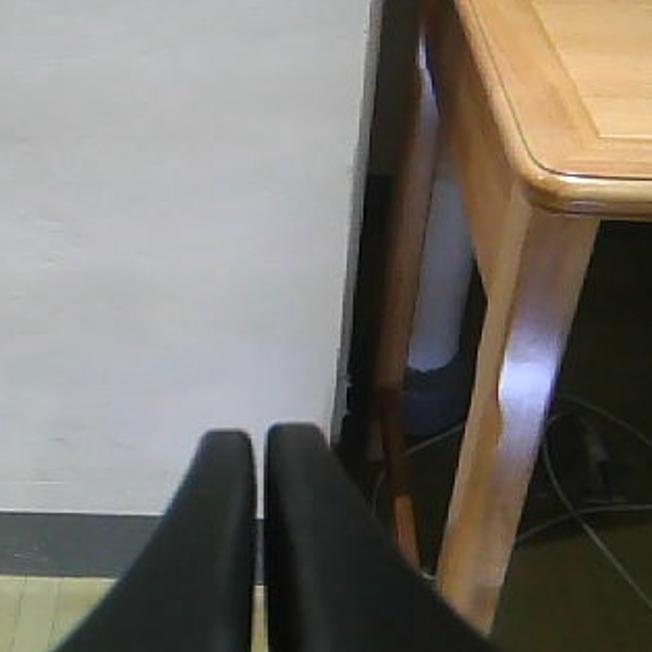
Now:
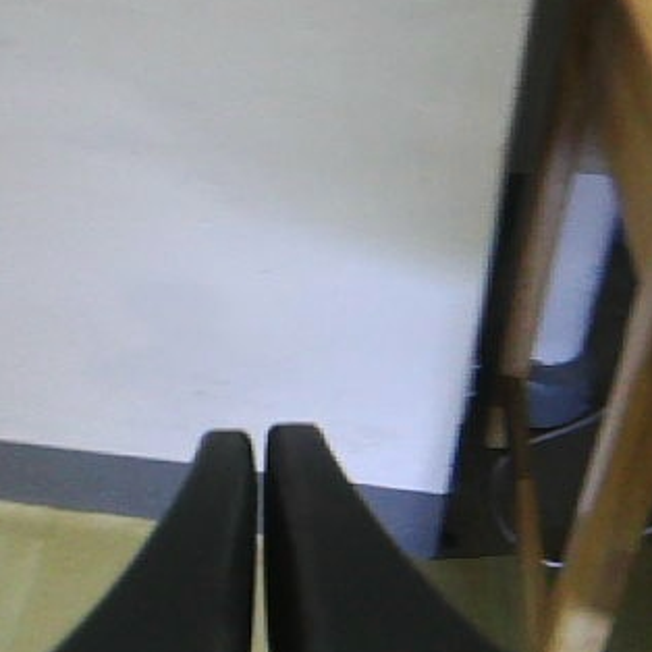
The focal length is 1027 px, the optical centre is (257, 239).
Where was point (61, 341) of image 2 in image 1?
out of view
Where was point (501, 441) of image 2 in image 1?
[381, 454]
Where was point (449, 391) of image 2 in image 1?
[320, 417]
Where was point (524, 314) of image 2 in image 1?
[394, 326]
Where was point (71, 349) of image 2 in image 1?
out of view
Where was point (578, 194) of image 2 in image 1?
[440, 201]
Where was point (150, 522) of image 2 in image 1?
[17, 576]
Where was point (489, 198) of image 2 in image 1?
[342, 220]
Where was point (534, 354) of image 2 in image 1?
[410, 362]
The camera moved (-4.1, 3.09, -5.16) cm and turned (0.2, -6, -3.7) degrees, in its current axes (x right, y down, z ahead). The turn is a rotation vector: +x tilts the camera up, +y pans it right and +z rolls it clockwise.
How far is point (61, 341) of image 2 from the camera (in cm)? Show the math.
Match in image 1: out of view, so can't triangulate
Depth ≈ 113.0 cm
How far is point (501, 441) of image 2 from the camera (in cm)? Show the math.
Match in image 1: (381, 454)
Lens distortion: small
Corrected for the turn = (381, 454) rotated by (-0.2, 6, 3.7) degrees = (477, 473)
Shift in y = 473 − 441 = 32 px
Pixels from centre = 473 − 239 = 234 px
Depth = (focal length × move down − pixels from centre × move ahead) / shift = (1027 × 3.09 − 234 × (-5.16)) / 32 = (3173.43 − (-1207.44)) / 32 = 4380.87 / 32 = 136.9 cm
